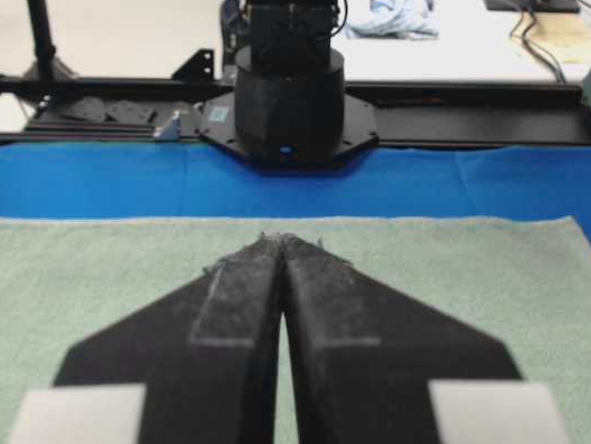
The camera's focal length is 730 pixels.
Prompt: How long would a straight line from the surface at 443,379 to the surface at 302,161 be? [centimetres]
Response: 57.4

Prompt: Which is nearer to us in this shot, the surface at 302,161 or the surface at 172,408?
Response: surface at 172,408

Prompt: I'm wondering how far the surface at 205,422 is from the surface at 172,408. [centimetres]
Response: 0.4

Prompt: What's the z-distance of the surface at 394,96 from the camera? [centimetres]
Response: 80.1

Prompt: Give an estimate of the distance between the surface at 171,420 and the surface at 394,96. [centimetres]
Response: 75.2

